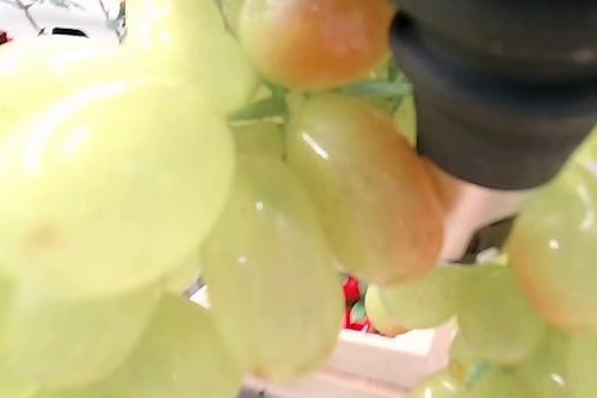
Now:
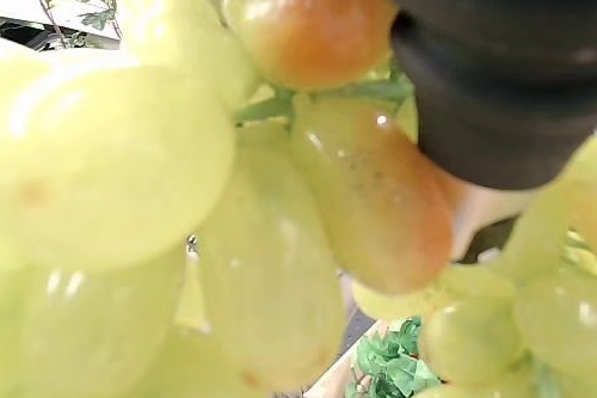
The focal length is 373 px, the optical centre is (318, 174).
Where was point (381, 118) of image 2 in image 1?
moved
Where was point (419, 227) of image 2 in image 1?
moved
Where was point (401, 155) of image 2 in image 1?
moved
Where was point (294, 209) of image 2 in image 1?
moved
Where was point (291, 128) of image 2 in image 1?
moved
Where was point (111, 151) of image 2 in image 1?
moved
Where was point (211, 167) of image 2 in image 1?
moved
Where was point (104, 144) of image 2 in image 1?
moved
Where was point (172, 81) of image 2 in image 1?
moved
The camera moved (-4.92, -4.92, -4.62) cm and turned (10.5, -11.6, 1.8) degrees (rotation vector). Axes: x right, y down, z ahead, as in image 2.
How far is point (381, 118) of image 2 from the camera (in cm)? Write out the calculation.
Same point in image 1: it moved, so can't triangulate
Depth ≈ 8.0 cm
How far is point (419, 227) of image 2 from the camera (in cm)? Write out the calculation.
Same point in image 1: it moved, so can't triangulate
Depth ≈ 7.3 cm
